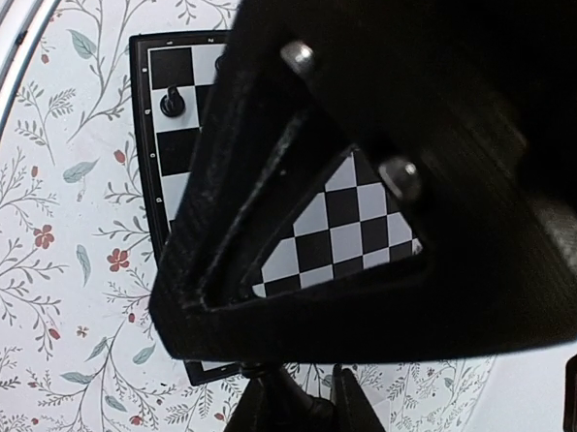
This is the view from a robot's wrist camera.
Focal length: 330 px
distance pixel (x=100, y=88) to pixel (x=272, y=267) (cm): 19.5
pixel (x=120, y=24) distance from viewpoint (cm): 20.7
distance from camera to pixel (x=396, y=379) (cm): 36.0
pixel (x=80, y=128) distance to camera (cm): 20.6
